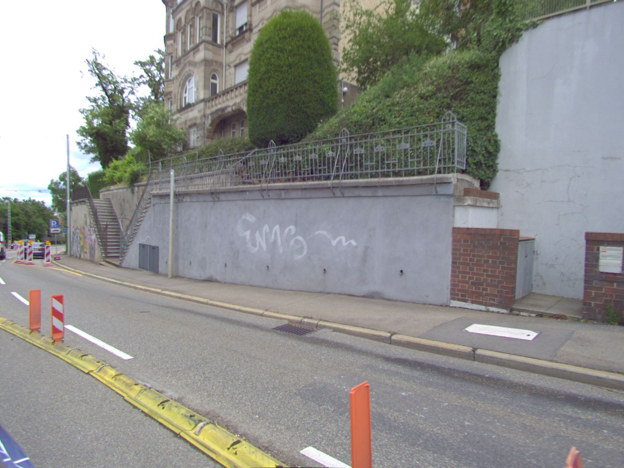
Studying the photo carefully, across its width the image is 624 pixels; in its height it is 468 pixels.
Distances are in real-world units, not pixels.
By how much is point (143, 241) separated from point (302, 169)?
9.90 meters

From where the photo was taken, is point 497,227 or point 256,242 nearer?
point 497,227

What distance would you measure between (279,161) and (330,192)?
287cm

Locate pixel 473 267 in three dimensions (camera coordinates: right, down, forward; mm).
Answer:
(2888, 582, 7075)

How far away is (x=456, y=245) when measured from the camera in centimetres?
721

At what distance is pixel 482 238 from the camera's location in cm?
697

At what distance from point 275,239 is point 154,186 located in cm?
1184

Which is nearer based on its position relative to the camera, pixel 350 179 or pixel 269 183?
pixel 350 179

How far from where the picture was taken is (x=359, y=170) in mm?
8969

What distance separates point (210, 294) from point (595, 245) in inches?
319

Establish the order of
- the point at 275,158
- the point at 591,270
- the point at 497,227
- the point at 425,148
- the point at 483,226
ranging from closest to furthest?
the point at 591,270, the point at 497,227, the point at 483,226, the point at 425,148, the point at 275,158

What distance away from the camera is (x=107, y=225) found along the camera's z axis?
2438cm

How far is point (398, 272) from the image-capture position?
8073 mm

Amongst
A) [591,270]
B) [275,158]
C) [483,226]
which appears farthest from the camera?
[275,158]

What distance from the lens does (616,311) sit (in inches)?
226

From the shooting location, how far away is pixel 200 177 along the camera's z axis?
51.9 ft

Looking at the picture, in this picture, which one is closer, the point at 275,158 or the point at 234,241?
the point at 275,158

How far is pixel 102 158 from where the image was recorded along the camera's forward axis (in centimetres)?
3861

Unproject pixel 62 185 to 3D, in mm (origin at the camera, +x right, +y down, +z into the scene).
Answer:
(-24797, -4740, 37847)

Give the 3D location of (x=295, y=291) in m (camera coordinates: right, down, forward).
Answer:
(-0.41, 1.42, 9.81)

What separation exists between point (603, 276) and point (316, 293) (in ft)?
18.0

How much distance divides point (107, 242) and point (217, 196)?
14.8 m

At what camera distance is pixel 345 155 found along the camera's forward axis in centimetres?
966
